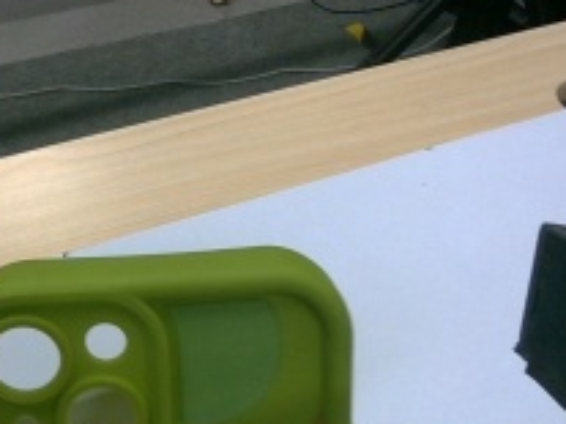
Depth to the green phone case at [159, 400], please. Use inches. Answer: 4.3 in
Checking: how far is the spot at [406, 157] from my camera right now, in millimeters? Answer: 333 mm
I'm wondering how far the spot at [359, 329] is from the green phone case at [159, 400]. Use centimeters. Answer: 15.5 cm
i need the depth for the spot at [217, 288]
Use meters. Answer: 0.108 m
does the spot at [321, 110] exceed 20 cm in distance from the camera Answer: Yep
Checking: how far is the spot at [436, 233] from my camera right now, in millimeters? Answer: 297 mm
